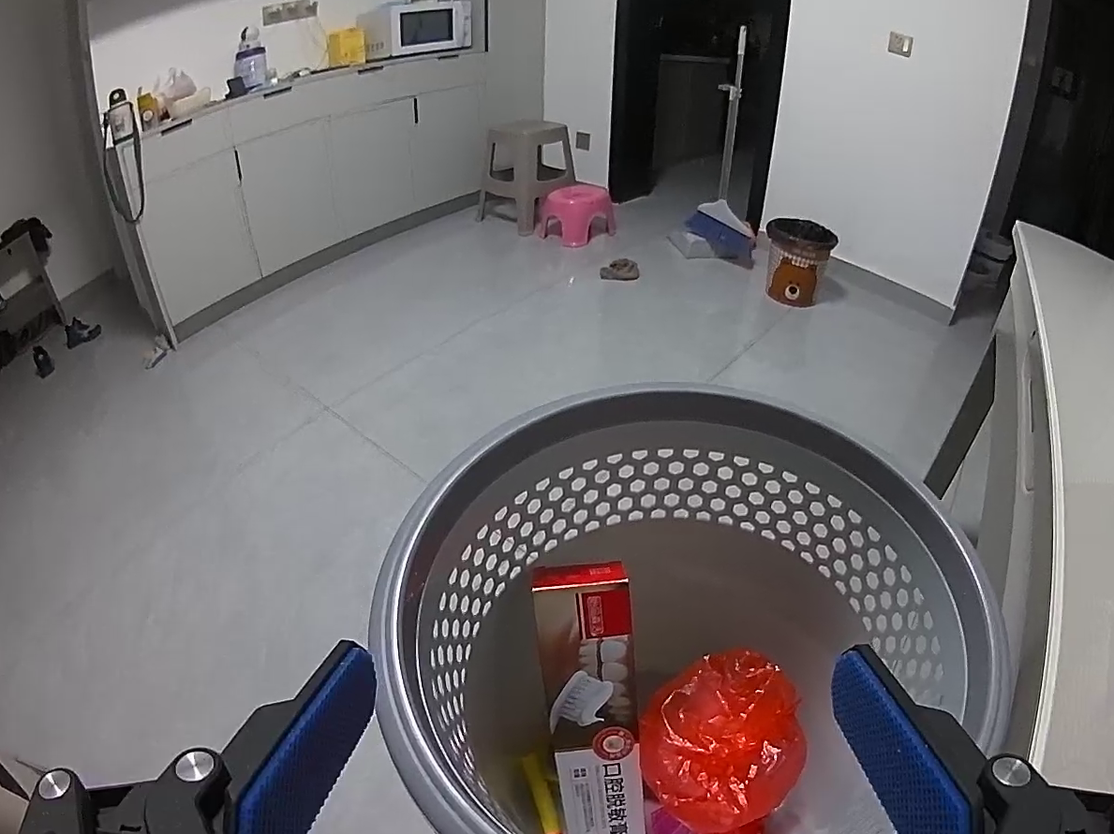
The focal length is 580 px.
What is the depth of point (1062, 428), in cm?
27.5
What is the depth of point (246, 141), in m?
1.495
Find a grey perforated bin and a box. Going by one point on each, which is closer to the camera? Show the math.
Grey perforated bin: at (752, 525), depth ≈ 34.3 cm
Box: at (586, 644), depth ≈ 30.6 cm
Compare the depths: 30.6 < 34.3
Answer: box
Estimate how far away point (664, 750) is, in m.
0.294
